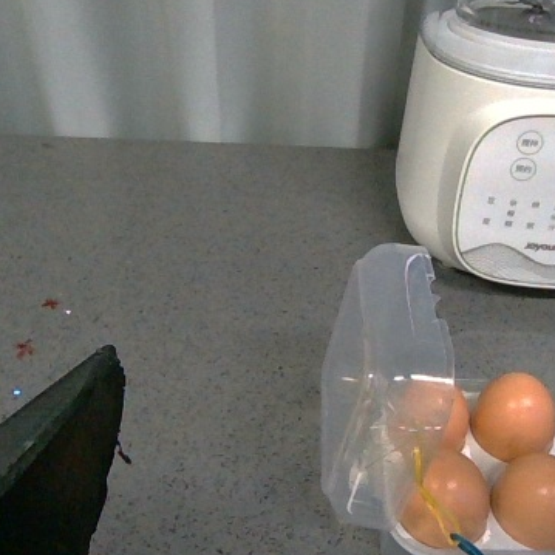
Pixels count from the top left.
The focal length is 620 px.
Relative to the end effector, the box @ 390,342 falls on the right.
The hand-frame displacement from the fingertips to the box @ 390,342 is 0.7 inches right, 3.1 inches down and 4.1 inches forward.
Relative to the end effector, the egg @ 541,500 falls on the right.
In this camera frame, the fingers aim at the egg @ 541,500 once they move down.
